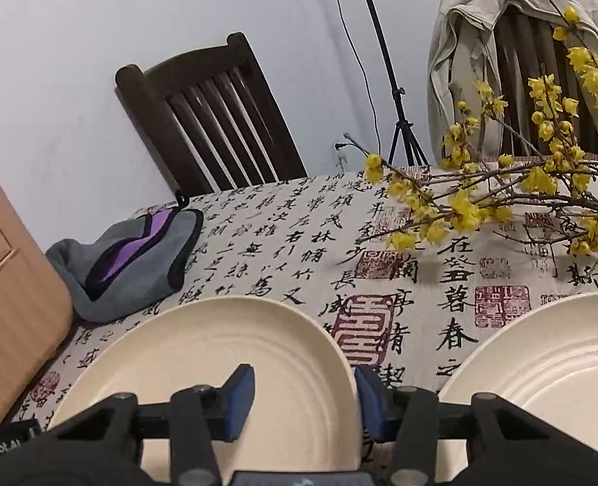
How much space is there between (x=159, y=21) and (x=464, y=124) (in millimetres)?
650

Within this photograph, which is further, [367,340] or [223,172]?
[223,172]

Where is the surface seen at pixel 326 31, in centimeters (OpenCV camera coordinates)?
(11.5, -93.1, 138.8)

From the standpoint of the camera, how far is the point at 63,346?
0.995 ft

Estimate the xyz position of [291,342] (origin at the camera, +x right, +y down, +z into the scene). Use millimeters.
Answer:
(-4, 50, 178)

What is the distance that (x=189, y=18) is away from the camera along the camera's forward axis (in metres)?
0.703

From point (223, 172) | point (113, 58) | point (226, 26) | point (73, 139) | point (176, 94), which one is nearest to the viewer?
point (73, 139)

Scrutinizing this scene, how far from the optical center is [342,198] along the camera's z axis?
0.360 metres

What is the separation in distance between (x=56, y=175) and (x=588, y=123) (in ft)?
3.793

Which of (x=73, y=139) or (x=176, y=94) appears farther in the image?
(x=176, y=94)

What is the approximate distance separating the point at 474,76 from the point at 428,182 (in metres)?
0.618

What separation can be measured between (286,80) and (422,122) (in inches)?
25.36

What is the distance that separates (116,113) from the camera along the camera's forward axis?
55.1cm

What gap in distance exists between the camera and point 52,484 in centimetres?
4.0

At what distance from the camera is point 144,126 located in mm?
583

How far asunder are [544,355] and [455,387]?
5.3cm

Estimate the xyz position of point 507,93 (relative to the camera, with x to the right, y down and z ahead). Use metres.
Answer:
(0.530, -0.405, 0.769)

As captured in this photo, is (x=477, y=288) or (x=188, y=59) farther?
(x=188, y=59)

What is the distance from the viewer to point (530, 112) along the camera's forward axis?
78.1cm

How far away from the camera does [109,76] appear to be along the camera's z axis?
53.3 centimetres

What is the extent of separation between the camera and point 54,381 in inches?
10.29

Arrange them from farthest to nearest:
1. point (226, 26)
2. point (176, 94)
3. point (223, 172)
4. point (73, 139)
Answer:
point (226, 26)
point (223, 172)
point (176, 94)
point (73, 139)

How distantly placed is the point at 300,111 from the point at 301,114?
12 millimetres
